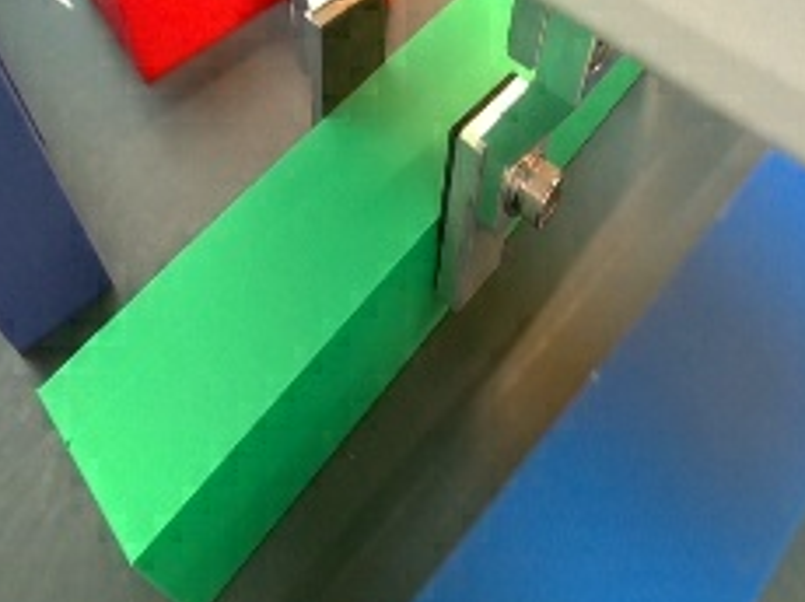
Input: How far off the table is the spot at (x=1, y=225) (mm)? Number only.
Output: 32
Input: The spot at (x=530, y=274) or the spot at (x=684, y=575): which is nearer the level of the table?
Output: spot at (x=530, y=274)
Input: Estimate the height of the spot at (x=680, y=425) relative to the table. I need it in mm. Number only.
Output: 37
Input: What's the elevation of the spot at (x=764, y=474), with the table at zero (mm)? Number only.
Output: 37
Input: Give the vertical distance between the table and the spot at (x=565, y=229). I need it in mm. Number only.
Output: 0
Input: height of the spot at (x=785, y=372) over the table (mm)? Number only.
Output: 37
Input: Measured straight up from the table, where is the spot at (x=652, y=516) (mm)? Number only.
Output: 37
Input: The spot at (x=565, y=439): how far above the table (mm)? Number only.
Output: 37
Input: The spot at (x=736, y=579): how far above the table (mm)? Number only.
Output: 37
